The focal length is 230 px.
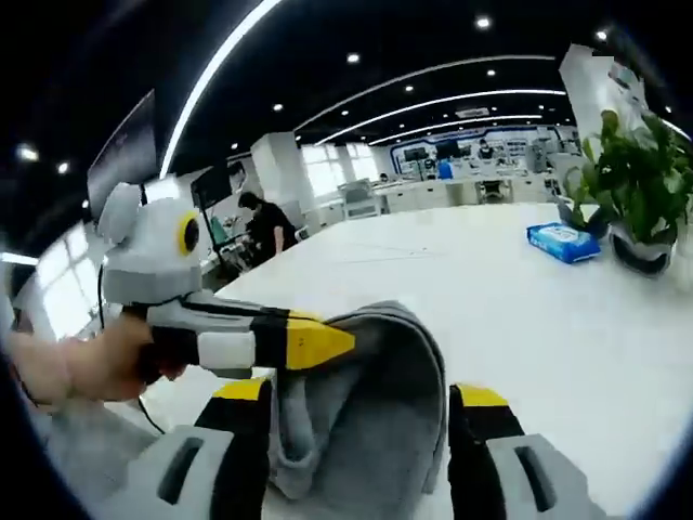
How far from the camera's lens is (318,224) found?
11.573 feet

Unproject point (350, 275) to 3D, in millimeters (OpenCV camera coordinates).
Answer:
(-13, 3, 534)

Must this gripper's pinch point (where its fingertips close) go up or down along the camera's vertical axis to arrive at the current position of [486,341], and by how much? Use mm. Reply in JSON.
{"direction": "down", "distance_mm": 23}

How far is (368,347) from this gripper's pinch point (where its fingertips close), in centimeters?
2.2

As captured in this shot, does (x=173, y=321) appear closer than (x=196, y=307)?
Yes

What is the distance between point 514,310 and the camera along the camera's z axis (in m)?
0.253

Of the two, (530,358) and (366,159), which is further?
(366,159)

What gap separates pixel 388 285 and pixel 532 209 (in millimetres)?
715

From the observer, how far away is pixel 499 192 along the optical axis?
421.9 cm

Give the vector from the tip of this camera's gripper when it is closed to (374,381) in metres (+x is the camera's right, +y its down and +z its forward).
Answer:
(0.002, 0.021, 0.023)

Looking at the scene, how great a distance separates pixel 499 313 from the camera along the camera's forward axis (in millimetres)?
260

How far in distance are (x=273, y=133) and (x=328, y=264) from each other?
13.044 feet

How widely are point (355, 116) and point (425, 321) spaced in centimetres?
530.3

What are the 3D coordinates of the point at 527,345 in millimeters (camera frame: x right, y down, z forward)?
(193, 79, 194)

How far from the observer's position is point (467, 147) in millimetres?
4688

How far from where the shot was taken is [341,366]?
14.7 centimetres

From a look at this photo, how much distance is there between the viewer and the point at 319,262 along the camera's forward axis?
2.329ft

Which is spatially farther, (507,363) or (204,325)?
(507,363)

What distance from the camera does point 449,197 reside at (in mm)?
2530

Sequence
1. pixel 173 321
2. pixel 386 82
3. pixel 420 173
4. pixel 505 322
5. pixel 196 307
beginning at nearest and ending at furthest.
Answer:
1. pixel 173 321
2. pixel 196 307
3. pixel 505 322
4. pixel 386 82
5. pixel 420 173

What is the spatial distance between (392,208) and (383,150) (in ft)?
11.992

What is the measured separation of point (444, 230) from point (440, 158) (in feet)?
17.823

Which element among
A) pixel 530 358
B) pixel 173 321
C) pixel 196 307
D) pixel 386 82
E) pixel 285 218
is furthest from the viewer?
pixel 386 82

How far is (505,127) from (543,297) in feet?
21.408

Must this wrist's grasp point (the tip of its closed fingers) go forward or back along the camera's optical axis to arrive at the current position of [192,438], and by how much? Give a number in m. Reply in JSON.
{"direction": "back", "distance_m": 0.082}

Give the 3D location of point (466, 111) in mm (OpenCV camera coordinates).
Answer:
(2878, -4277, 4311)

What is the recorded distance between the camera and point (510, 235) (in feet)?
1.613
